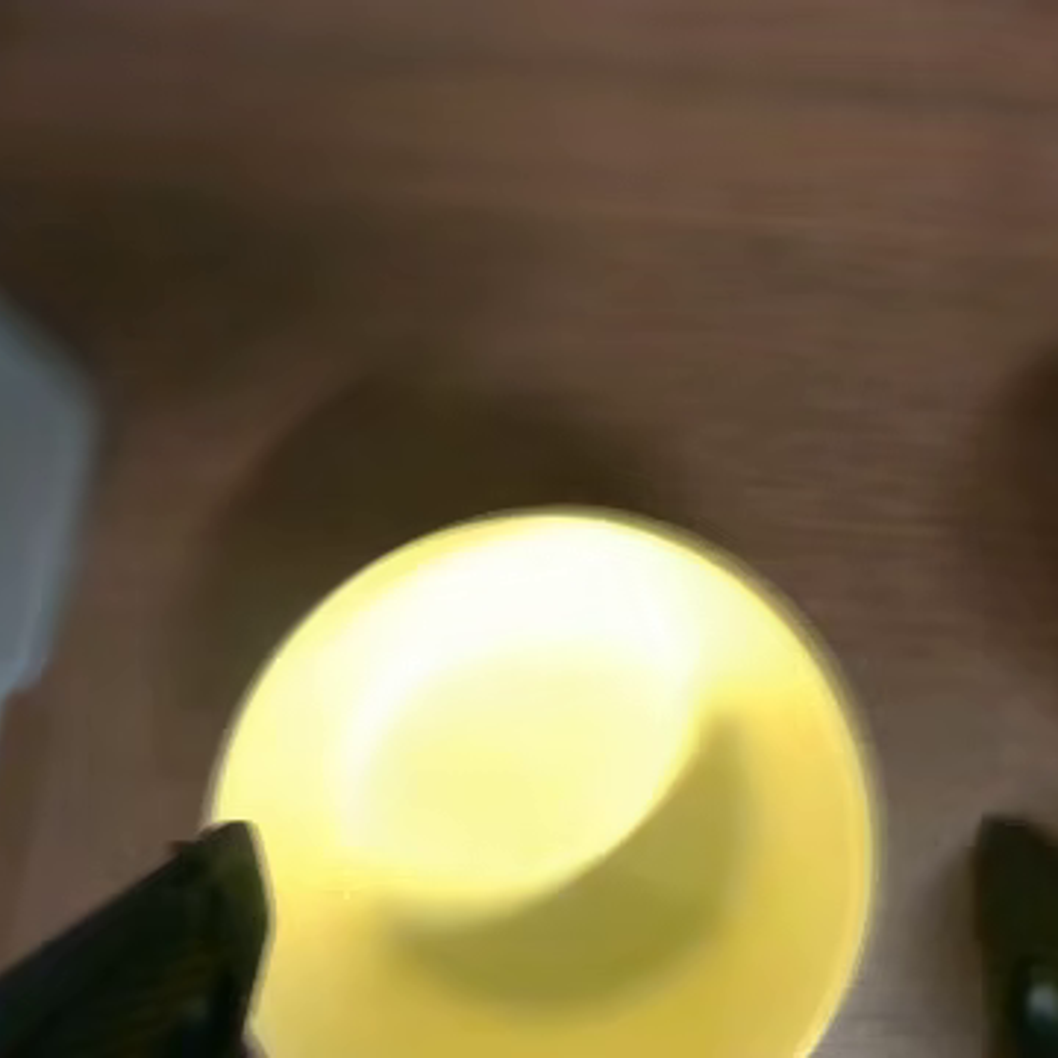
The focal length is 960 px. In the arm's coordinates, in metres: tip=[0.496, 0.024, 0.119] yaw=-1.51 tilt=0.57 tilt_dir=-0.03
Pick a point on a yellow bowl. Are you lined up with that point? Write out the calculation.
Yellow bowl: pixel (568, 850)
Where the gripper would land: (567, 756)
Error right in the image: about 0.001 m
Error up in the image: about -0.021 m
Image right, in the arm's axes = (cos(yaw), sin(yaw)) = (cos(-1.51), sin(-1.51)) = (0.061, -0.998)
Image up, in the arm's axes = (-sin(yaw), cos(yaw)) = (0.998, 0.061)
Move = error right * image right + error up * image up = 0.001 * (0.061, -0.998) + (-0.021) * (0.998, 0.061) = (-0.021, -0.002) m
Target = tip + move = (0.496, 0.024) + (-0.021, -0.002) = (0.475, 0.022) m
Length of the move = sqrt((-0.021)^2 + (-0.002)^2) = 0.021 m
Lined up (within 0.02 m)? 0.021 >= 0.02, so no
